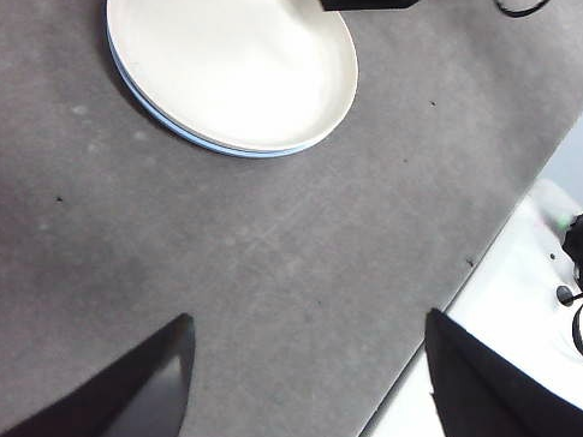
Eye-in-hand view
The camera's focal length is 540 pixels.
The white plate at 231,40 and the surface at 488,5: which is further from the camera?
the surface at 488,5

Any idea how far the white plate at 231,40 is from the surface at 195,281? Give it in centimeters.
20.9 cm

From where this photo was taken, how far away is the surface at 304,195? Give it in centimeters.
43.4 cm

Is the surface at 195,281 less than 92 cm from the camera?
yes

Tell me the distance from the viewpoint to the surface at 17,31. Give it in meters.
0.392 m

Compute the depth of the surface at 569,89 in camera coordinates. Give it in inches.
24.2 in

